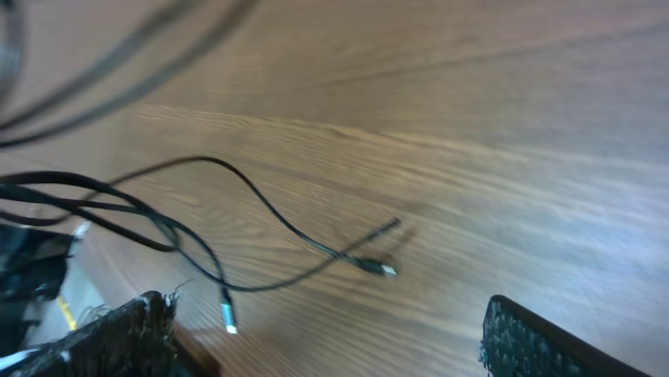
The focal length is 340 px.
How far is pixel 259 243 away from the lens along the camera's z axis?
0.470 meters

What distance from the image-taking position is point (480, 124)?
336mm

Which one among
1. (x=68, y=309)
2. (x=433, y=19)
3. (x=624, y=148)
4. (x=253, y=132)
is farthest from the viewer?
(x=68, y=309)

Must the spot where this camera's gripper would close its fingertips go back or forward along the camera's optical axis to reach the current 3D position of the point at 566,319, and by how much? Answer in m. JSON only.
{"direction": "forward", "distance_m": 0.159}

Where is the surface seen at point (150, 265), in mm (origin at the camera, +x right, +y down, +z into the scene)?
(-334, 144, 620)

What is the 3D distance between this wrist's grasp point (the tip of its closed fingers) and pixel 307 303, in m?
0.317

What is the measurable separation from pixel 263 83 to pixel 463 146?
36.6 centimetres

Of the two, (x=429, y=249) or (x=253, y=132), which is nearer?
(x=429, y=249)

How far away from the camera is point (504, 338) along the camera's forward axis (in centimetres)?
8.5

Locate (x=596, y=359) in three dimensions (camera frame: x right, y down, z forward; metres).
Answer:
(0.048, 0.031, 0.061)

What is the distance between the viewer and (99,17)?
805 millimetres

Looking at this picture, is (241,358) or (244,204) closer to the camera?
(241,358)

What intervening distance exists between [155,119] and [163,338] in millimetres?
822

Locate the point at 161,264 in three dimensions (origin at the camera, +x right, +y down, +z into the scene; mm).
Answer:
(-303, 138, 600)

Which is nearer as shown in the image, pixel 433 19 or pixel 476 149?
pixel 476 149

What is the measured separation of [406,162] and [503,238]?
0.125m

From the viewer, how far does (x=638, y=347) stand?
228mm

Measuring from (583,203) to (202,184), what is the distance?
539mm

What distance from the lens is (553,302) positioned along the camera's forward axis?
26.2 cm

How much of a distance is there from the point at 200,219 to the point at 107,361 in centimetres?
53.4

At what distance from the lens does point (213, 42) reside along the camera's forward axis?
2.397ft

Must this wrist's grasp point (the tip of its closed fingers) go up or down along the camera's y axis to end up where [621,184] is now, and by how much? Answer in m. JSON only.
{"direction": "up", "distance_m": 0.036}

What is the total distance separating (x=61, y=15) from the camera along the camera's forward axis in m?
0.752

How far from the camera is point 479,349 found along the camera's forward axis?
0.924ft

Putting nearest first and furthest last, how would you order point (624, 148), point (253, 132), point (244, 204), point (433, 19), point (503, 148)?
point (624, 148), point (503, 148), point (433, 19), point (244, 204), point (253, 132)

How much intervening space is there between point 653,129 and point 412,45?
25.1 centimetres

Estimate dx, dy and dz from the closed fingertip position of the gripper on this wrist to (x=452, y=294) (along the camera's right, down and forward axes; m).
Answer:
(0.109, 0.063, 0.211)
